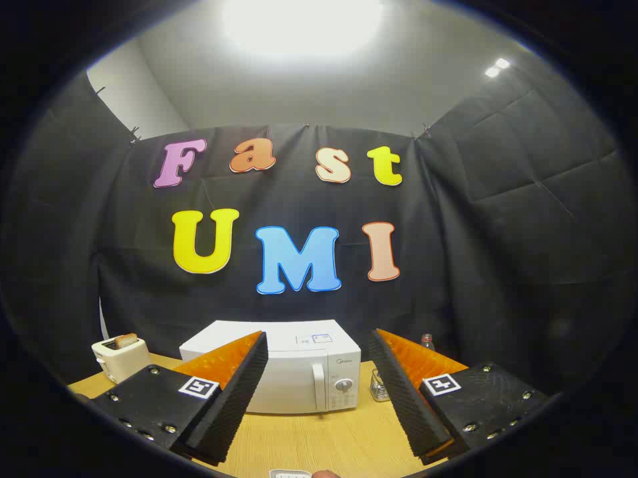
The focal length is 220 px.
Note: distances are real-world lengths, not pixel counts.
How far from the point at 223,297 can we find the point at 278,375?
0.526 metres

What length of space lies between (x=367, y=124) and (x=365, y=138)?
0.958 metres

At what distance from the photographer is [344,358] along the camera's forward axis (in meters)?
0.377

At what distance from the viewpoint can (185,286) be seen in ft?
2.471

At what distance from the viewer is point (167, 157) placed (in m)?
0.858

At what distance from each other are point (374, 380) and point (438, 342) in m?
0.533

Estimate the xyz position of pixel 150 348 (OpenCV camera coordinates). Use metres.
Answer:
(-0.740, 0.533, 0.609)

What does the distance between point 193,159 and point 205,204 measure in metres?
0.318

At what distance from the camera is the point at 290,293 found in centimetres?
84.4

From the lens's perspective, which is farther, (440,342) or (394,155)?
(394,155)

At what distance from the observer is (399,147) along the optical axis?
110.8 centimetres

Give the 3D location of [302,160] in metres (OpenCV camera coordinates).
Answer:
(-0.079, -0.437, 0.989)

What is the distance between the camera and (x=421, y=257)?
0.922 meters

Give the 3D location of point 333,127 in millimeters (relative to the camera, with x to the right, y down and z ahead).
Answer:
(79, -727, 1087)

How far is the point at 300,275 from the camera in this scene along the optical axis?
86.2 cm

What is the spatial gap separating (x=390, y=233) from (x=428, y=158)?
1.838ft

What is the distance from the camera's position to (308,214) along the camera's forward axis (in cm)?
92.8

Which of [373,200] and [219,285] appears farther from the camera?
[373,200]

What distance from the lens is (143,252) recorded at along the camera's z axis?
0.724 m

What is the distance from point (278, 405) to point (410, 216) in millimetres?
1002

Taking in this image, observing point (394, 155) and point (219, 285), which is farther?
point (394, 155)
